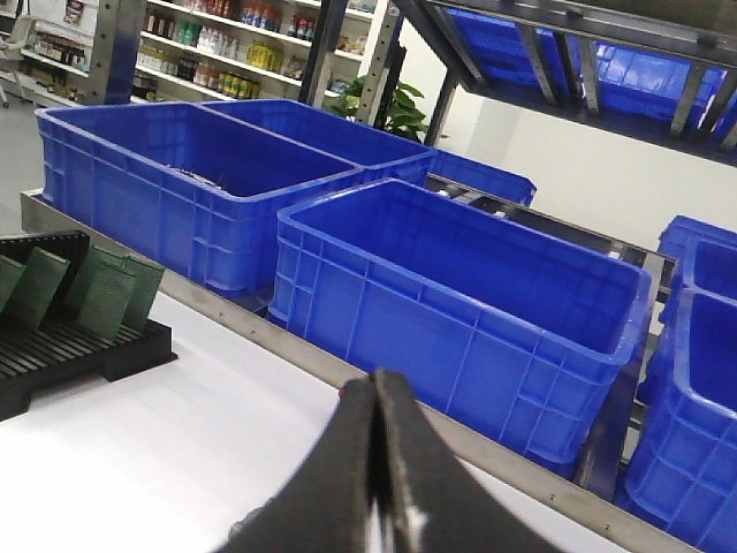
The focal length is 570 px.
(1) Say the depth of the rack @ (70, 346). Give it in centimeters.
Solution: Estimated at 57.2 centimeters.
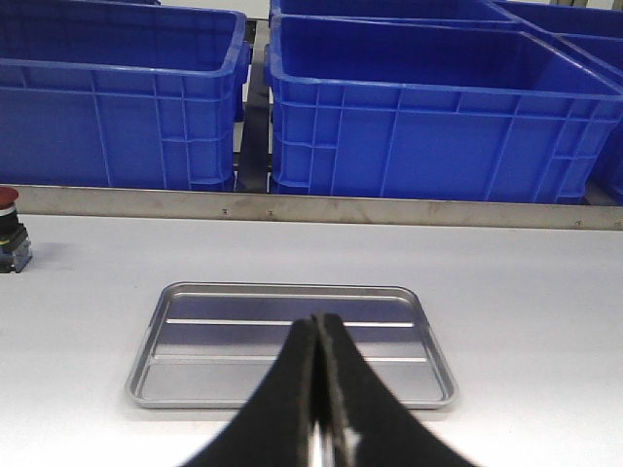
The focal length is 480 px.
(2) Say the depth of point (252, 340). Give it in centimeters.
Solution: Estimated at 39.7 centimeters.
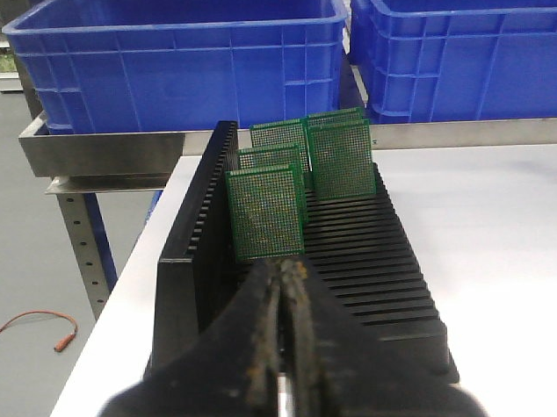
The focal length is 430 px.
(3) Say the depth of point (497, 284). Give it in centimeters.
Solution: Estimated at 36.2 centimeters.
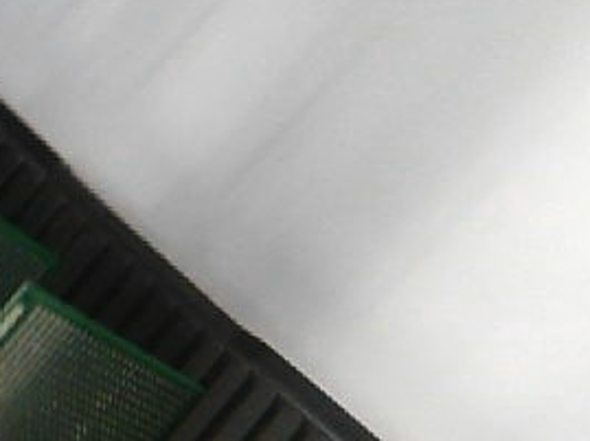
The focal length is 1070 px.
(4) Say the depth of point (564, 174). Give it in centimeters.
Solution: Estimated at 32.6 centimeters.
